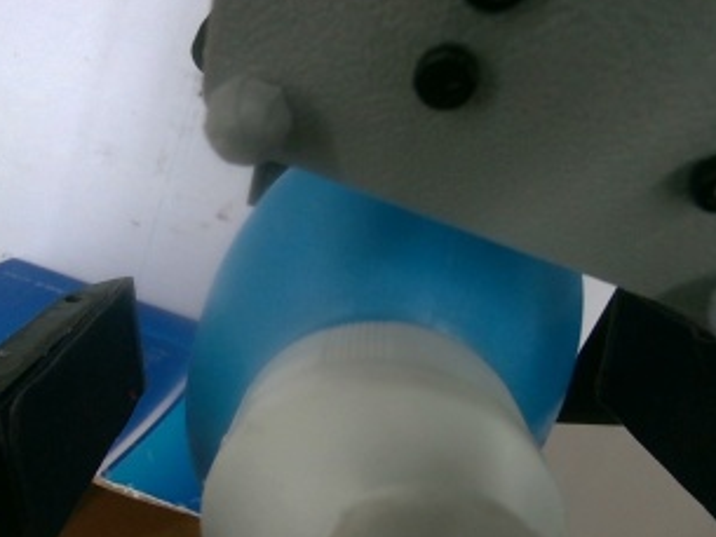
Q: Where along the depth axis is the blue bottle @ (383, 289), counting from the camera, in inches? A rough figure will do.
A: 3 inches.
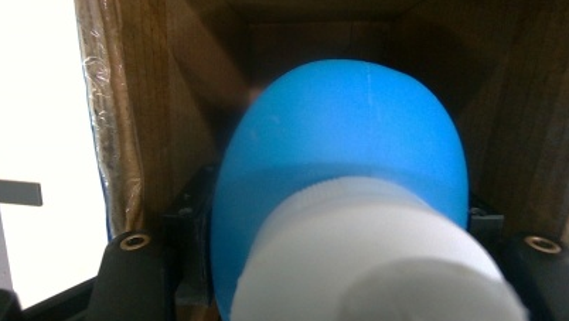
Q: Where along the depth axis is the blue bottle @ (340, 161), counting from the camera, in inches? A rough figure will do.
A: 3 inches.
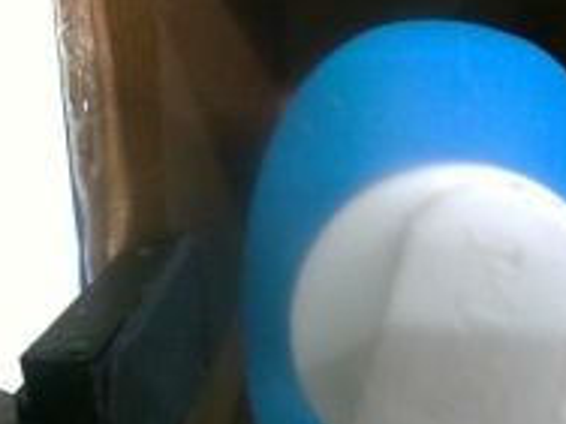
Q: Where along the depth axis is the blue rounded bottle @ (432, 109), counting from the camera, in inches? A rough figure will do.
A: 3 inches.
